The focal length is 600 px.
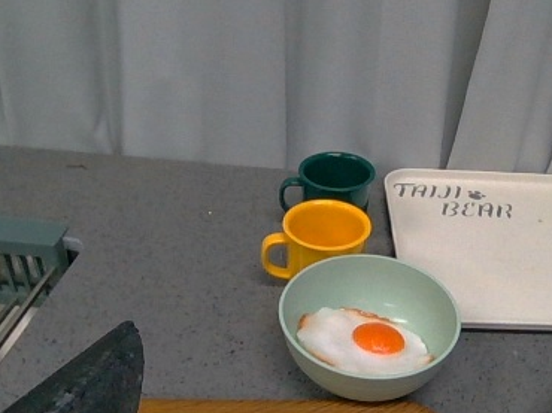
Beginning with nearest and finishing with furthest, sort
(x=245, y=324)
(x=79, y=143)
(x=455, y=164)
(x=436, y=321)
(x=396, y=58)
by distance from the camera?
(x=436, y=321), (x=245, y=324), (x=396, y=58), (x=455, y=164), (x=79, y=143)

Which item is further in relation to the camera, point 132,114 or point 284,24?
point 132,114

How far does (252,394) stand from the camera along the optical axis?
1.426 feet

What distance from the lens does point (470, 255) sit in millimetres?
582

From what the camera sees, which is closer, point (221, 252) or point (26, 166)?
point (221, 252)

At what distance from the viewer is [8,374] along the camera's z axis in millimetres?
459

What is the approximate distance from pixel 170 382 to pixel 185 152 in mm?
364

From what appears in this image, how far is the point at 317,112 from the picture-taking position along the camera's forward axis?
0.70 m

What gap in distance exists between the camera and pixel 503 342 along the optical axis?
483 mm

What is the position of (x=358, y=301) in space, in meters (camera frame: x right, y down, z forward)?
(0.069, 0.079, 0.486)

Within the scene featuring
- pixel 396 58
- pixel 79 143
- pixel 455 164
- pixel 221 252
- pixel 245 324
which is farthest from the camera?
pixel 79 143

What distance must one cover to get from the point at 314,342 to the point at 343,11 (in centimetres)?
36.4

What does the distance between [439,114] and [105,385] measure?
2.085 feet

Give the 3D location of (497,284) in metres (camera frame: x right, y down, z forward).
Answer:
(0.209, 0.073, 0.543)

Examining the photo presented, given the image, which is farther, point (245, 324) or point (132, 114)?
point (132, 114)

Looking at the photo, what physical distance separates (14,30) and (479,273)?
0.57m

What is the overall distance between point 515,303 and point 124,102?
495mm

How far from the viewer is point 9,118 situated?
0.76 m

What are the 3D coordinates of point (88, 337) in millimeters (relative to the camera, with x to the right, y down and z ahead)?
(-150, 106, 491)

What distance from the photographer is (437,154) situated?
0.70 m

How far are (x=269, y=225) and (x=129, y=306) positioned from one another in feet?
0.58

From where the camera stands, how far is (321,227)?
0.54 m

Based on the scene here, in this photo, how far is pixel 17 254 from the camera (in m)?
0.61
